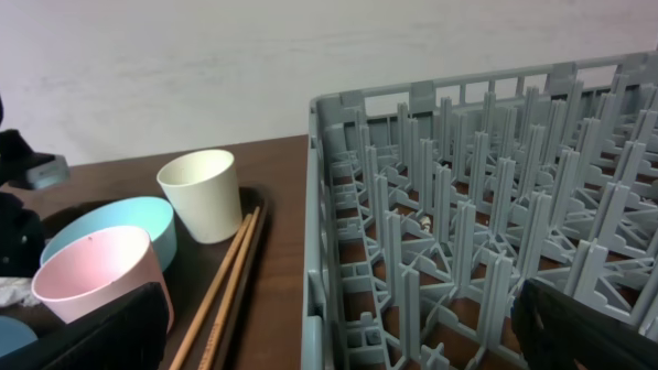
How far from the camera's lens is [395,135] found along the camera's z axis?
49.5 centimetres

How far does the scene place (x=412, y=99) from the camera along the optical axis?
46.6 cm

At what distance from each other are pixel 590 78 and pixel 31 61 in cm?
83.6

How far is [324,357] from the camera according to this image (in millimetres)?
159

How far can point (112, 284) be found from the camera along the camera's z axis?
0.230 metres

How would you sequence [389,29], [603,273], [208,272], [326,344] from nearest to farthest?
[326,344] → [603,273] → [208,272] → [389,29]

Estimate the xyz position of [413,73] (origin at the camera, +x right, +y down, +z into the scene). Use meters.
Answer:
(0.134, -0.176, 0.559)

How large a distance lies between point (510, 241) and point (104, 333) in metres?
0.327

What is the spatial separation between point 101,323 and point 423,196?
0.355 metres

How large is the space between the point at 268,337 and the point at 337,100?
30.8 cm

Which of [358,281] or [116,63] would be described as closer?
[358,281]

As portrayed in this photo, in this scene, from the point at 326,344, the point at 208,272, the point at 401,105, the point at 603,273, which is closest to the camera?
the point at 326,344

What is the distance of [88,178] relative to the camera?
0.579m

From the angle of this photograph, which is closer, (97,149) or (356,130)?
(356,130)

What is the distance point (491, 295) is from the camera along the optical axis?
23.0cm

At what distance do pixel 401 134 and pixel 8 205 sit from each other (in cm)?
41.6

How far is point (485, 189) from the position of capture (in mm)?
402

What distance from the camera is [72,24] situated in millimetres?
521

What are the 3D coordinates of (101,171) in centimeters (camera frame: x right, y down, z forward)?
(-37.7, -2.3, 59.7)

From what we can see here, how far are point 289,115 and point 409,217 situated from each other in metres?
0.305

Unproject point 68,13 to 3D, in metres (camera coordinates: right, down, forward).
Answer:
(-0.373, -0.246, 0.513)

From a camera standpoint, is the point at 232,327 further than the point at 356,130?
No

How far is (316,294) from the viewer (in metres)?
0.186
